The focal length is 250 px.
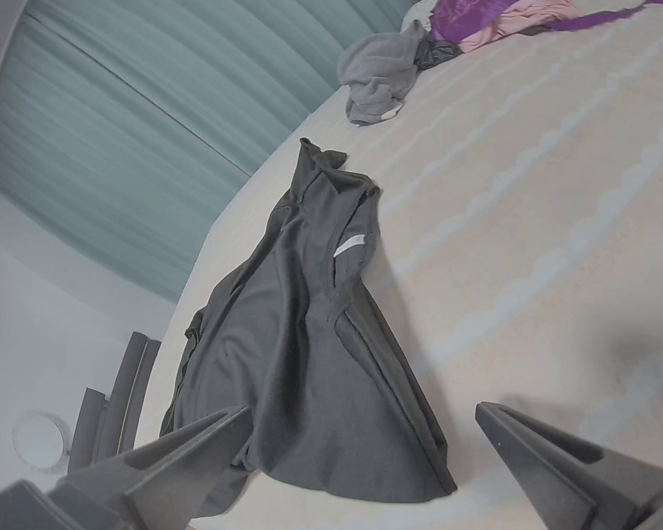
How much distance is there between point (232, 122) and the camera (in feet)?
4.570

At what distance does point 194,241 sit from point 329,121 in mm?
1704

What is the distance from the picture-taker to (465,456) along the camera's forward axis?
8.6cm

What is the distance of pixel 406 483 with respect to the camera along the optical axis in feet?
0.293

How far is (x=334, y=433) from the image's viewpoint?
0.137 metres

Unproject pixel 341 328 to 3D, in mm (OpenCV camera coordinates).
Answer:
(5, 33, 125)

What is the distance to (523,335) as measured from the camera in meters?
0.097

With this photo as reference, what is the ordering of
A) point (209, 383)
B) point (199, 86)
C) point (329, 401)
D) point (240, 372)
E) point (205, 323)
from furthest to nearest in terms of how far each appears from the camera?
1. point (199, 86)
2. point (205, 323)
3. point (209, 383)
4. point (240, 372)
5. point (329, 401)

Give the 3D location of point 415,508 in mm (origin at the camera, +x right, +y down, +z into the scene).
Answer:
(40, 124, 85)

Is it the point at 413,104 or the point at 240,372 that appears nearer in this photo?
the point at 240,372

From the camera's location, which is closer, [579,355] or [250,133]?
[579,355]

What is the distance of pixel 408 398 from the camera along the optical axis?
0.101m

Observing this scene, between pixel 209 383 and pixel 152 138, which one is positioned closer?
pixel 209 383

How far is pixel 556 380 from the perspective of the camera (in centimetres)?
7.5

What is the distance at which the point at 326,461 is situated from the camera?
0.413 feet

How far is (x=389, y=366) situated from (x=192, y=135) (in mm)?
1825

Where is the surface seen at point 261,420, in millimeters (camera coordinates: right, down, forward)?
(-52, 108, 153)

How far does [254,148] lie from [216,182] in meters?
0.365

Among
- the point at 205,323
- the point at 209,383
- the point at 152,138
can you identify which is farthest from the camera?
the point at 152,138

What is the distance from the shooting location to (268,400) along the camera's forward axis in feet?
0.529

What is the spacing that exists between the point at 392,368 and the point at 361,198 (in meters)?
0.204

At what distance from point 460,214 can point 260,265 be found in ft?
1.062

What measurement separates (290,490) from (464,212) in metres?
0.249
